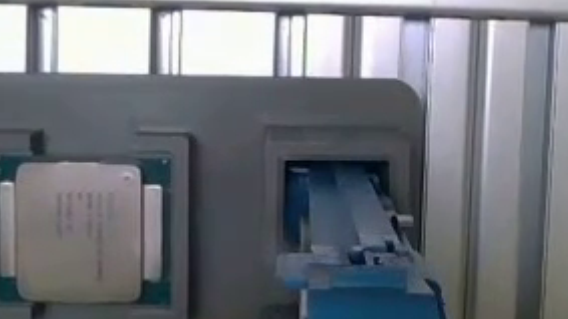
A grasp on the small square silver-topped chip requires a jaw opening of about 1.4 inches.
